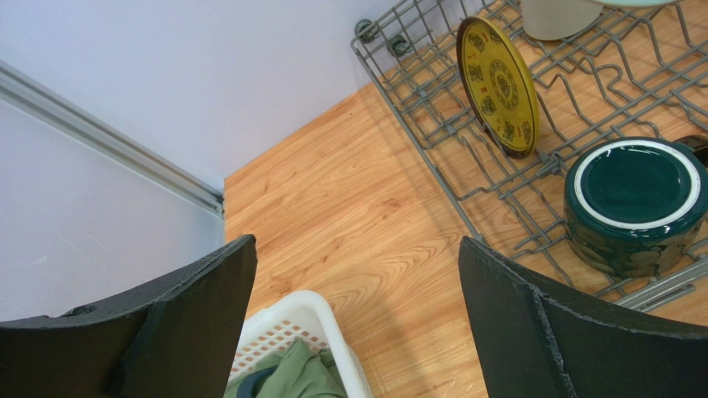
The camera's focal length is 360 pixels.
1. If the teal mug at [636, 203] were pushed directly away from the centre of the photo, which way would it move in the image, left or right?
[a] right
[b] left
a
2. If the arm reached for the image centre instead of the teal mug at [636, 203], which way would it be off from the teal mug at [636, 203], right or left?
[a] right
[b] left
b
